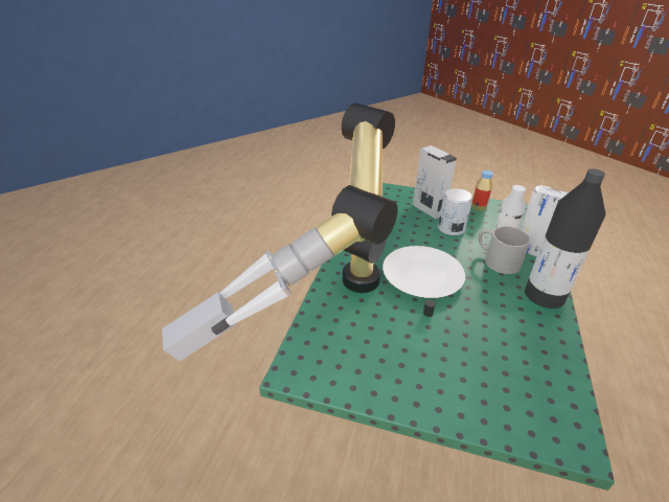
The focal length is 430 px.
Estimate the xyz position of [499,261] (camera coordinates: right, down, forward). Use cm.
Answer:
(39.8, 2.7, 103.5)

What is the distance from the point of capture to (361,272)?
96.5 centimetres

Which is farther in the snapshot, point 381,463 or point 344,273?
point 381,463

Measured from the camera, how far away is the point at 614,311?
6.365 ft

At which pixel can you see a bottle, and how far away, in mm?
(482, 191), 1245 mm

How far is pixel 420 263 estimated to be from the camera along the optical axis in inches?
42.07

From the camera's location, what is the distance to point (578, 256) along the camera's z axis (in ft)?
2.837

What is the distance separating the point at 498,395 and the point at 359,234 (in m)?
0.412

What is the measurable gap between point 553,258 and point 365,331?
0.417 meters

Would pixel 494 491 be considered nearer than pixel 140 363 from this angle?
Yes

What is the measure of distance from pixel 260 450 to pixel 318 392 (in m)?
0.770

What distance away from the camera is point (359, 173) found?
66.0cm

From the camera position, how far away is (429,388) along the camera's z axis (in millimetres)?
780

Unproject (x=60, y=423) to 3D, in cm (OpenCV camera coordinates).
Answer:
(-93.6, 58.7, 146.1)

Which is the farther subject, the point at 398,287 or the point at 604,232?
the point at 604,232

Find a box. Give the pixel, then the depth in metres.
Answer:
(433, 180), 1.195 metres

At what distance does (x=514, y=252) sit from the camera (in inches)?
39.62

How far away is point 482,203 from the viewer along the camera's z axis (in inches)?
49.83

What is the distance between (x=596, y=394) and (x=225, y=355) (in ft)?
4.640

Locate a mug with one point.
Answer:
(505, 253)
